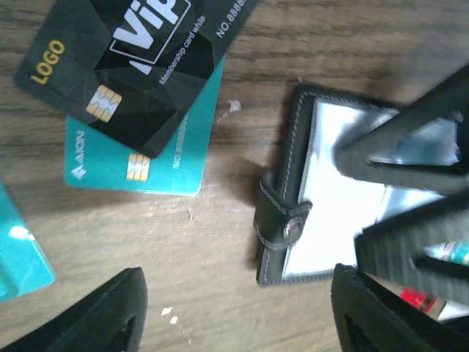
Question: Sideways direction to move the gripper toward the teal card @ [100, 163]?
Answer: Left.

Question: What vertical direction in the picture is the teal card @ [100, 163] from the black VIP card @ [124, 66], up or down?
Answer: Down.

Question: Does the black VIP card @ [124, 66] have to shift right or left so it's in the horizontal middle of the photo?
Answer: Right.

